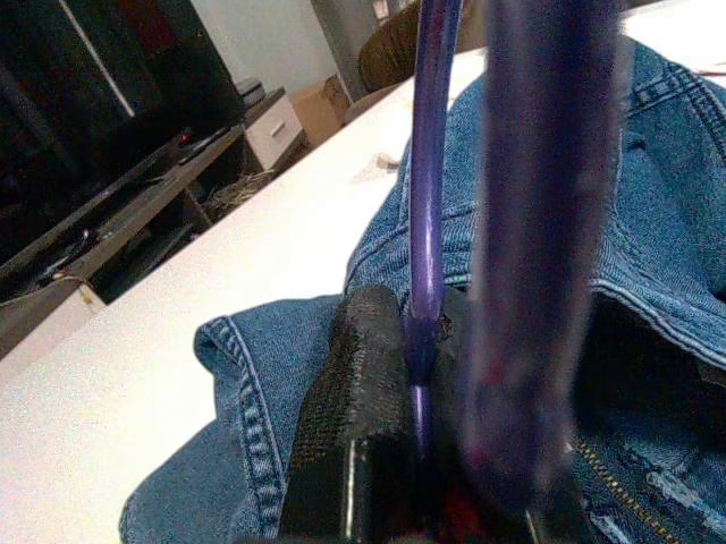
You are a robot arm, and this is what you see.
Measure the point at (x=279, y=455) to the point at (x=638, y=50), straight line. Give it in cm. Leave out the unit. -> 24.3
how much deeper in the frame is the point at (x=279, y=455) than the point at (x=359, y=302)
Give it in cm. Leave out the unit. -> 4.2
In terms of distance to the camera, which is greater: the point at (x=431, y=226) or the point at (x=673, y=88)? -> point at (x=673, y=88)
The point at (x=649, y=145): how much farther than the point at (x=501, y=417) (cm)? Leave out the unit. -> 14.3
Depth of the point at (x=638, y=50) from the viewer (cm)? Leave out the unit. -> 21.9
